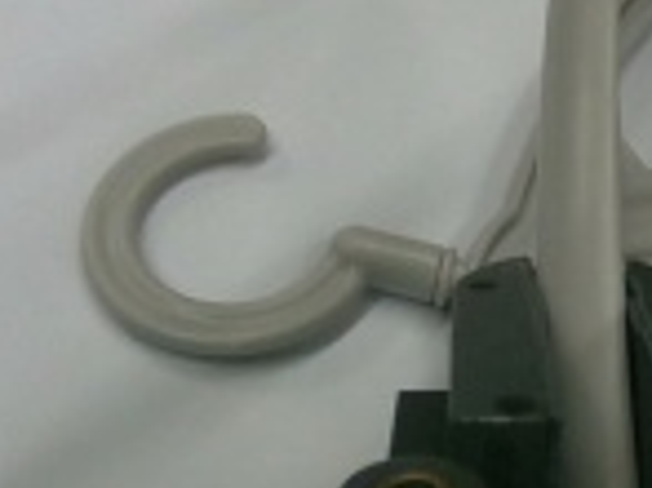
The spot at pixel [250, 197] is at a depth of 230 mm.
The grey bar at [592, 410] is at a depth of 85 mm.
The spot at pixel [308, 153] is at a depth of 239 mm.
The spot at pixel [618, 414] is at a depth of 85 mm.
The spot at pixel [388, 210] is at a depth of 231 mm.
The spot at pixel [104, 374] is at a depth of 202 mm.
